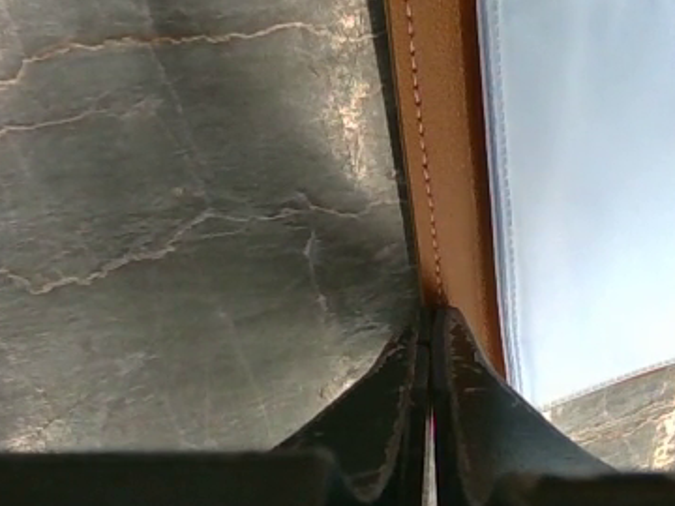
### Less than 20 inches from the camera: is that where the spot at pixel (668,336) is? (yes/no)
Yes

### Order the spot at pixel (389,467) and the spot at pixel (284,259) by distance to the camera: which is closest?
The spot at pixel (389,467)

### So how far away from us is the spot at pixel (617,347) in this picture? (Unit: inches)
6.4 inches

### I'm trying to figure out if the spot at pixel (366,441) or the spot at pixel (4,364) is closer to the camera. Which?
The spot at pixel (366,441)

